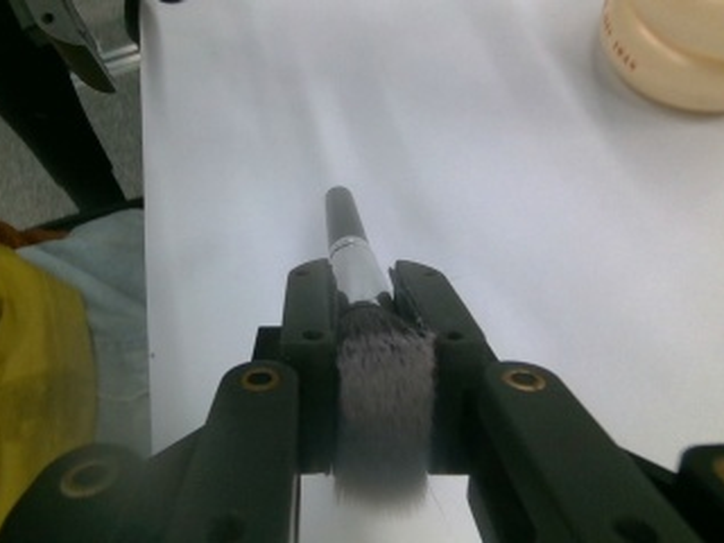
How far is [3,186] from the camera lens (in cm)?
110.0

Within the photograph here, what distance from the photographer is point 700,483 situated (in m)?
0.057

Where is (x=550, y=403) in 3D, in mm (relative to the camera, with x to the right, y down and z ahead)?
(25, 18, 67)

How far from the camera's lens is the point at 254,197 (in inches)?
10.58

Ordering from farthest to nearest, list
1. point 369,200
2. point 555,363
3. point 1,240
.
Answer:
point 1,240
point 369,200
point 555,363

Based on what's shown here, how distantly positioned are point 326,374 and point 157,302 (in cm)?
20.0

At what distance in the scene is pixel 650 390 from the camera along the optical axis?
217 millimetres

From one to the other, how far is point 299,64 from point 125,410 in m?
0.237

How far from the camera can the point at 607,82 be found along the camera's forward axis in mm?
279

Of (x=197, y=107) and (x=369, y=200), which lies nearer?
(x=369, y=200)

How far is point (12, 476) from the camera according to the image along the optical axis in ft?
0.768

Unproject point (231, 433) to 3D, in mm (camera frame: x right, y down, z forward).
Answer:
(-16, 20, 60)

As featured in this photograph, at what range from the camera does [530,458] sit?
5.7cm

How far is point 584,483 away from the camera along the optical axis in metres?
0.054

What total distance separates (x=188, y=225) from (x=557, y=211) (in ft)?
0.633

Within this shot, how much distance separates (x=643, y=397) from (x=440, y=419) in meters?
0.176

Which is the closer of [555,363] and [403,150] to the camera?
[555,363]

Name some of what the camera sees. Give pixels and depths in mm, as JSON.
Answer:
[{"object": "cup", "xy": [700, 62], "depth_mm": 238}, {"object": "grey bristles", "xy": [383, 397], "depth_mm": 76}]
